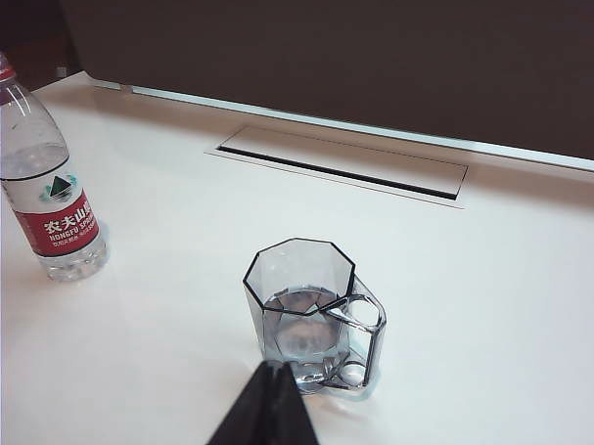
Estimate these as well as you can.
40 cm forward along the gripper axis — would that still leave it short of the bottle?
no
gripper pushed 50 cm where it points... still short of the mug?
no
how far left or right do the fingers have to go to be in line with the bottle
A rough figure will do.
left 25 cm
